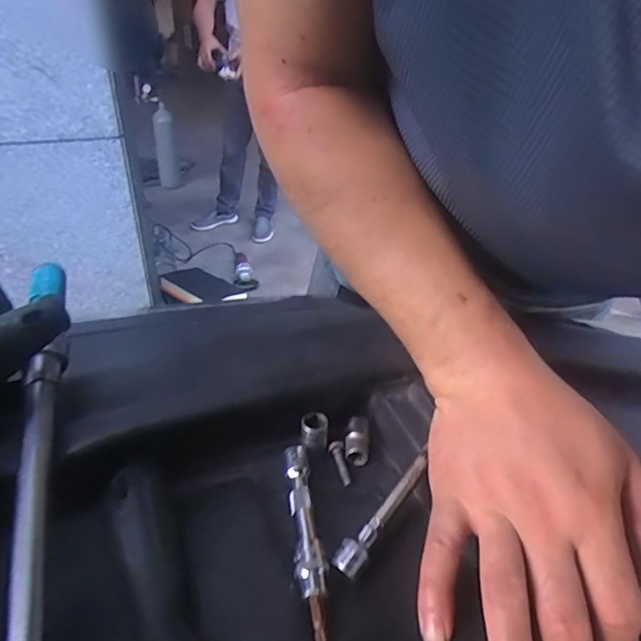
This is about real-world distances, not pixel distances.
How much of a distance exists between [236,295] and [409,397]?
1588 millimetres

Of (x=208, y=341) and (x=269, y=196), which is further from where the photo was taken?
(x=269, y=196)

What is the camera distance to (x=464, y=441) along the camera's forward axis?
0.25 m

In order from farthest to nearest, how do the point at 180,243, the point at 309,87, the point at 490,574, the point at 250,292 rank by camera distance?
the point at 180,243, the point at 250,292, the point at 309,87, the point at 490,574

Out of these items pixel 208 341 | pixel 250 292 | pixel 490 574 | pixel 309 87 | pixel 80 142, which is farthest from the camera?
pixel 250 292

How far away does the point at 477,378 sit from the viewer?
0.856 feet

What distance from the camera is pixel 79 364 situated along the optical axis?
0.35 meters

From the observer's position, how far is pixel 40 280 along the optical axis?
1.122 ft

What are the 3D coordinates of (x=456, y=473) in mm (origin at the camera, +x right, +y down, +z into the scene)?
(70, 79, 247)

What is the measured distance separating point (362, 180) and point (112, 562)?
23.7cm

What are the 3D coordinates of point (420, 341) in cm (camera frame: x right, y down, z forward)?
(5.7, 1.2, 27.6)

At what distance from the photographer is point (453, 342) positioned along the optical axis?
0.878 feet

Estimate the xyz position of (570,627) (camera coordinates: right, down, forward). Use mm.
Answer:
(103, 127, 198)

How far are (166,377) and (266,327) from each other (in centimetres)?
9.7

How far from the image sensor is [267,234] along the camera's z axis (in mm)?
2558

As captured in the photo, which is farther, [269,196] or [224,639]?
[269,196]

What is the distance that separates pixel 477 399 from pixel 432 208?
0.11 metres

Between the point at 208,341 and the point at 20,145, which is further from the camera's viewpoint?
the point at 20,145

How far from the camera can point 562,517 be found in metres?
0.21

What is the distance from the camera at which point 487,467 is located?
239mm

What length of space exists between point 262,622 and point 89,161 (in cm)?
138.1

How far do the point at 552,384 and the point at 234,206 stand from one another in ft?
8.32

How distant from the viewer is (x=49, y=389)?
273mm
